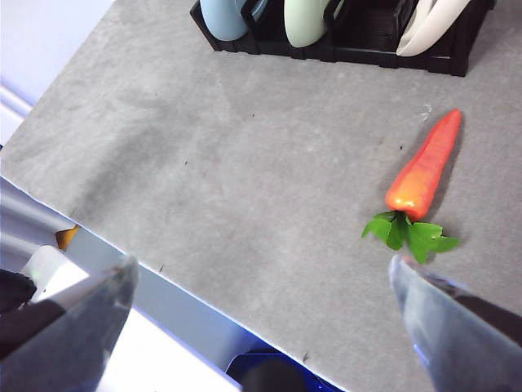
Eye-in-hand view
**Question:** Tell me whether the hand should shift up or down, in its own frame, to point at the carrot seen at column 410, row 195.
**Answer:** down

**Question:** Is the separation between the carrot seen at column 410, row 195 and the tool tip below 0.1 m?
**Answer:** no

